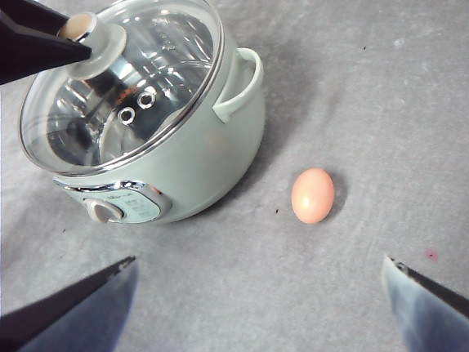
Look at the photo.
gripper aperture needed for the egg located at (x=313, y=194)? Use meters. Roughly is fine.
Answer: 0.04 meters
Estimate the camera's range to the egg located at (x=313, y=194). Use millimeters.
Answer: 354 millimeters
